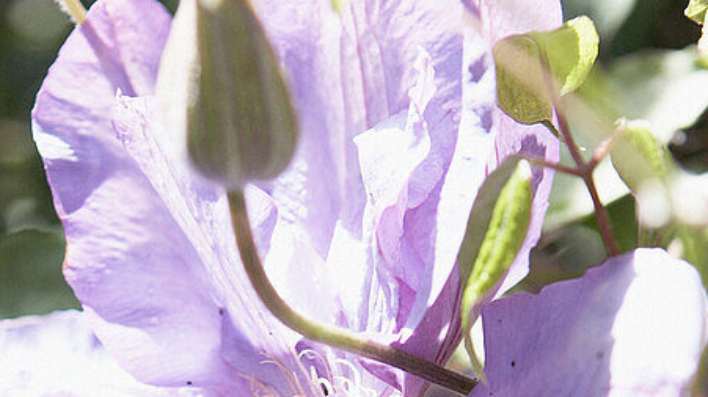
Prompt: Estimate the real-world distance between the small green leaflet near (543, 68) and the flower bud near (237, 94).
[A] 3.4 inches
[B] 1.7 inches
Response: [B] 1.7 inches

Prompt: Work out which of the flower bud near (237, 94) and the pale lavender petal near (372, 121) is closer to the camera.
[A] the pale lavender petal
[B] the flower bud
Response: [B] the flower bud

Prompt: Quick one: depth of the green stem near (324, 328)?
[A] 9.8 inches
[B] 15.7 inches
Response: [A] 9.8 inches

